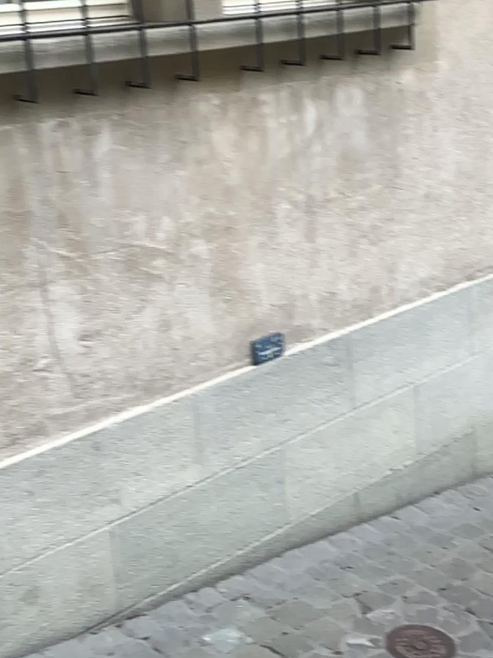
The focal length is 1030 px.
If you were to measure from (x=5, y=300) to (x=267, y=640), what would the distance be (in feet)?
3.70

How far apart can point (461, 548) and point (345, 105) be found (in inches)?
56.5

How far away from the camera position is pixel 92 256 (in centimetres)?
261

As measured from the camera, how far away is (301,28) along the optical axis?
292 cm

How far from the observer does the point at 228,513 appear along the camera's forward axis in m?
3.09

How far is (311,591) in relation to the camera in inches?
119

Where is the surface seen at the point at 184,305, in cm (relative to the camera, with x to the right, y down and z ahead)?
(-17, -7, 284)

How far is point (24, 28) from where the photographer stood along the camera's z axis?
7.79ft

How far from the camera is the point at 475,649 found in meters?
2.78

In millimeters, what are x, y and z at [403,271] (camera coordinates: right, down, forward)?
(521, -191, 3405)

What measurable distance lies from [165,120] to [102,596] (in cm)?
128

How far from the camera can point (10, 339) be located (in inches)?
99.0

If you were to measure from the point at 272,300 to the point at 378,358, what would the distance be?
1.69 ft

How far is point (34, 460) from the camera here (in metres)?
2.62

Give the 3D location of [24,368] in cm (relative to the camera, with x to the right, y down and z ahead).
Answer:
(-54, 9, 256)

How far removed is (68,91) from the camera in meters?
2.46
